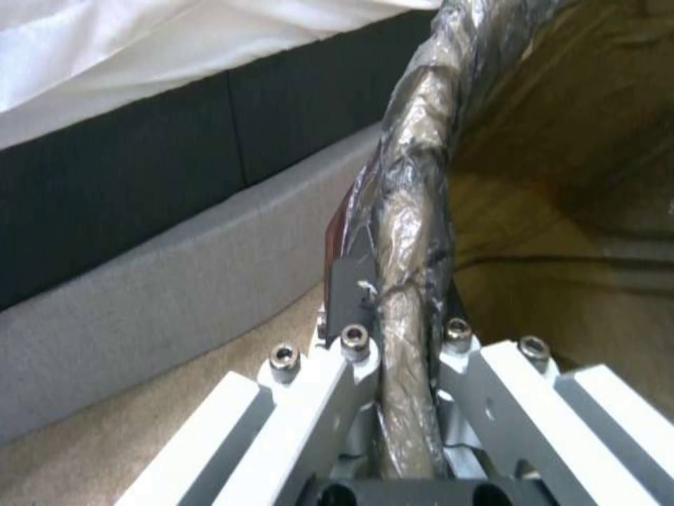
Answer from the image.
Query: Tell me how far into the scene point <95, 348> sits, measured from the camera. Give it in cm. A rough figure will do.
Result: 45 cm
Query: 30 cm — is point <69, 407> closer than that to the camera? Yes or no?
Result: no
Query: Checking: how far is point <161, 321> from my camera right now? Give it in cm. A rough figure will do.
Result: 48 cm
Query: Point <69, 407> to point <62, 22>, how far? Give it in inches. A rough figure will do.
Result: 16 in
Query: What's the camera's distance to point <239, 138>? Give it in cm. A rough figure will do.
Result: 46 cm
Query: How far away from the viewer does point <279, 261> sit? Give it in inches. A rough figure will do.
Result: 22 in
